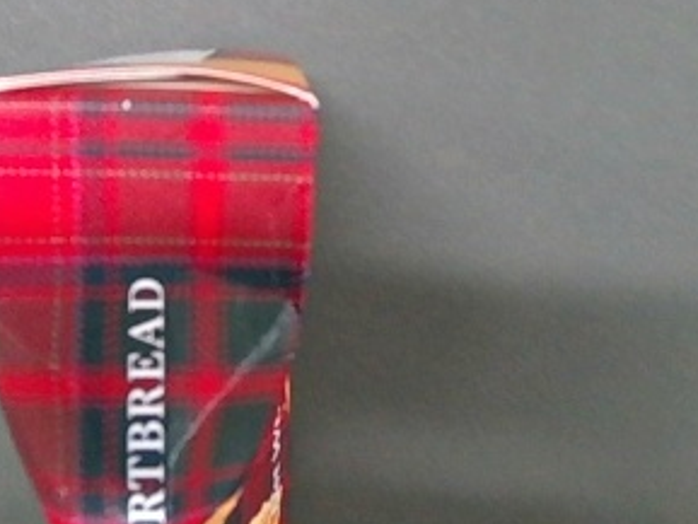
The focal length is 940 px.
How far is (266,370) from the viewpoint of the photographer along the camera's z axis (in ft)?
0.382

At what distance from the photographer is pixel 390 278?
224 mm

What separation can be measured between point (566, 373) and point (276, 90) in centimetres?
14.1

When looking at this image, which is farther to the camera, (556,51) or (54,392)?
(556,51)

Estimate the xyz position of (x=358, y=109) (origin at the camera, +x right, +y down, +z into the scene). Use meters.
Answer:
(0.002, -0.035, 0.217)

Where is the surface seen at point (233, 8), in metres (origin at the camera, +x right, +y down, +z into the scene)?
(-0.026, -0.058, 0.210)

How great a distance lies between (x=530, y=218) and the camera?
22.6 centimetres

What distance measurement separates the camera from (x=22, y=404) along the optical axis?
10.9cm

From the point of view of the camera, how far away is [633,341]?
0.234m

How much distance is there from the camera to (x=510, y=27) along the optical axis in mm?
218

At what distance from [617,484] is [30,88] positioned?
0.598 feet

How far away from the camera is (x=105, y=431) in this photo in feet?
0.363

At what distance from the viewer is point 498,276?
0.227 meters

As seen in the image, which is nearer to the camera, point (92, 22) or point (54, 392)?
point (54, 392)

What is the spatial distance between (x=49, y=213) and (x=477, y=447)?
15.0cm

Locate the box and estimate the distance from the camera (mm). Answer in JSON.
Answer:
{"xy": [141, 288], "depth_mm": 111}

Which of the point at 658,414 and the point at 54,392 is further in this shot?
the point at 658,414

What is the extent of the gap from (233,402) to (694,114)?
0.505ft
